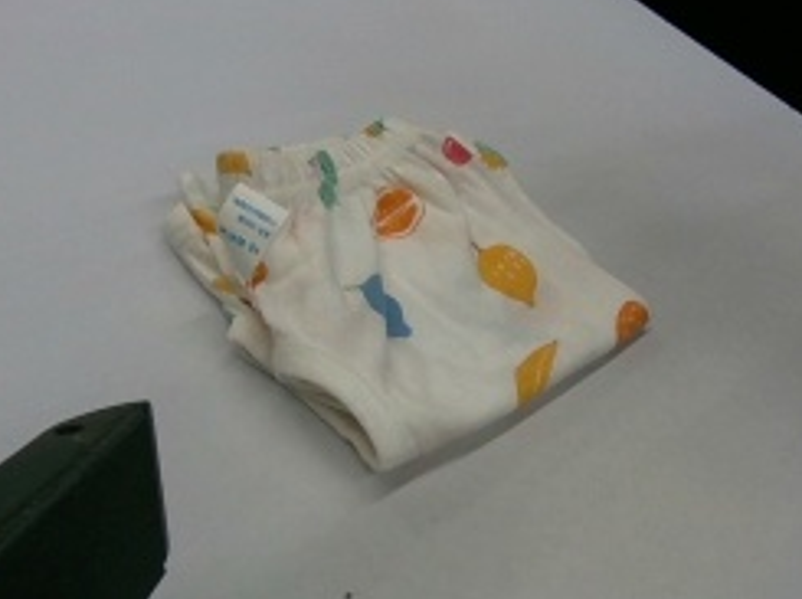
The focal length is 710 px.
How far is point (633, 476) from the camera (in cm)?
25.5
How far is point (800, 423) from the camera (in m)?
0.299
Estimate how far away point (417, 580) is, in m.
0.207
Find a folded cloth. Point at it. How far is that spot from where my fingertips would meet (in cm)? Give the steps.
Where the fingertips would meet: at (499, 420), depth ≈ 11.4 cm
Folded cloth: at (410, 299), depth ≈ 26.9 cm
Forward = object depth − fingertip depth = 26.9 − 11.4 = 15.5 cm
Right of the fingertips ≈ -2.0 cm
Down from the fingertips ≈ -3.5 cm
Distance = √(forward² + right² + down²) = √(15.5² + (-2.0)² + (-3.5)²) = 16.0 cm
